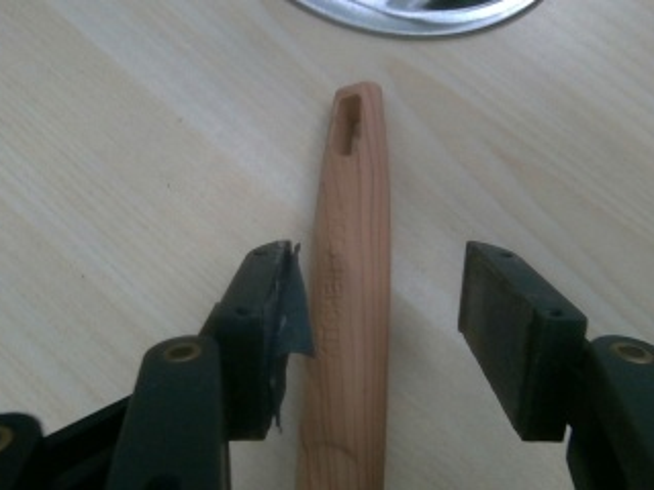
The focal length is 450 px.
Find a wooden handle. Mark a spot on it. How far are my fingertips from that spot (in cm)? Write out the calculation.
Where the fingertips would meet: pixel (371, 270), depth ≈ 11.2 cm
Wooden handle: pixel (342, 454), depth ≈ 10.2 cm
Ahead = object depth - fingertip depth = 10.2 - 11.2 = -1.0 cm
Right of the fingertips ≈ -0.7 cm
Down from the fingertips ≈ 4.2 cm
Distance = sqrt(ahead^2 + right^2 + down^2) = sqrt((-1.0)^2 + (-0.7)^2 + 4.2^2) = 4.4 cm
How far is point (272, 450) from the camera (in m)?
0.123
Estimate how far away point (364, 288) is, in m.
0.115
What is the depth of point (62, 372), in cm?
12.2
